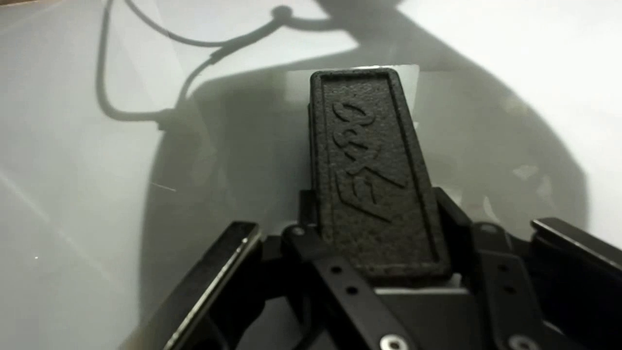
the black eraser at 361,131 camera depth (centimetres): 16.5
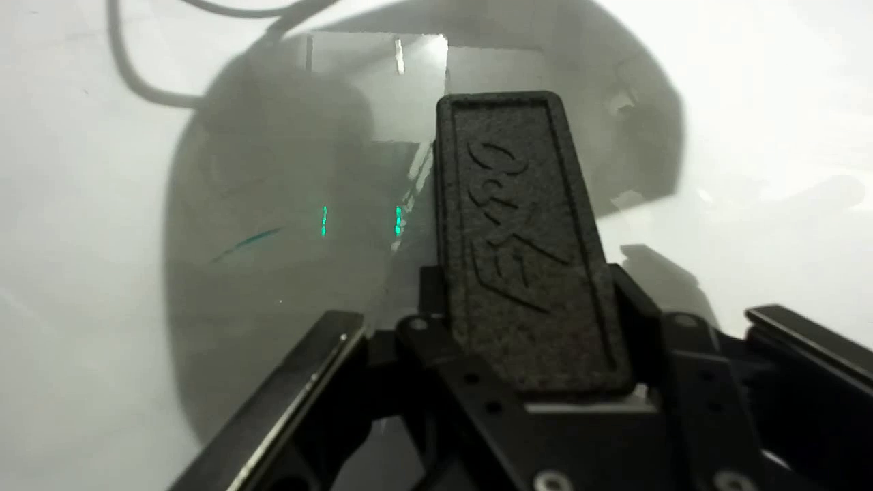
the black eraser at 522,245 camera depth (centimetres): 15.2
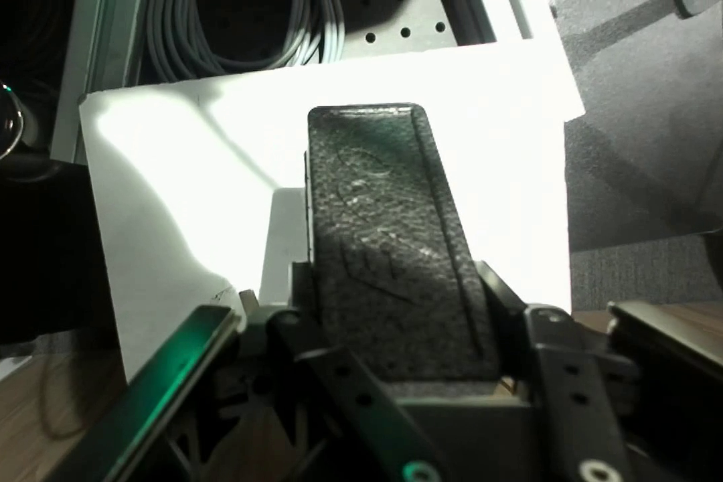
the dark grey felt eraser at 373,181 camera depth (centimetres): 16.6
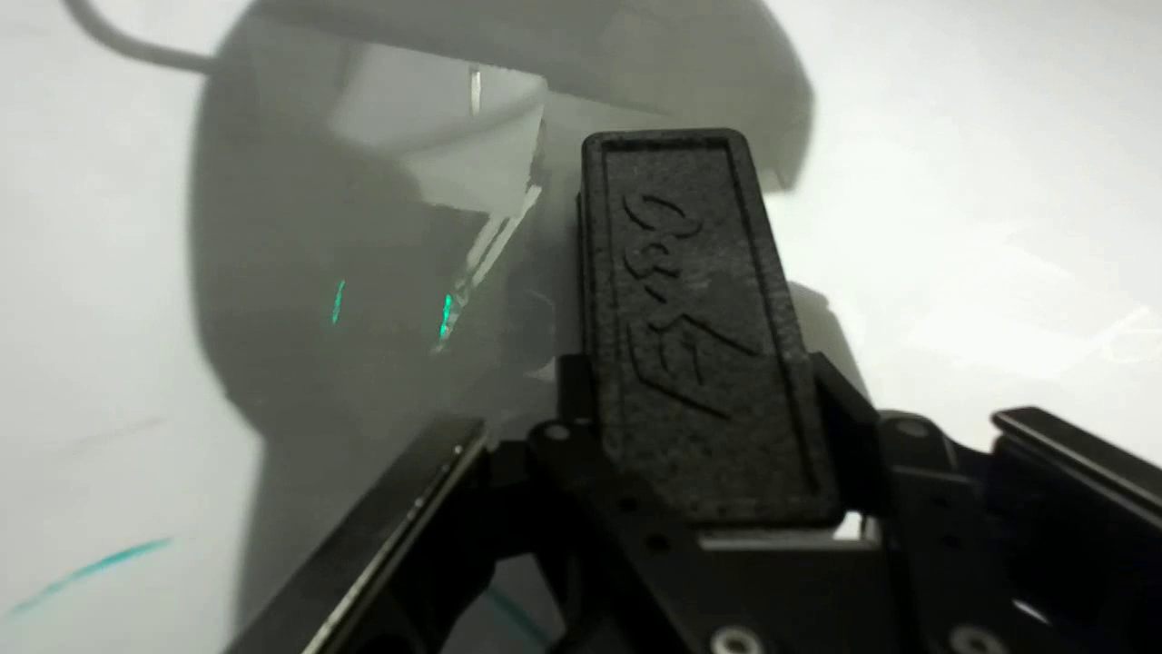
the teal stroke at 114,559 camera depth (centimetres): 14.6
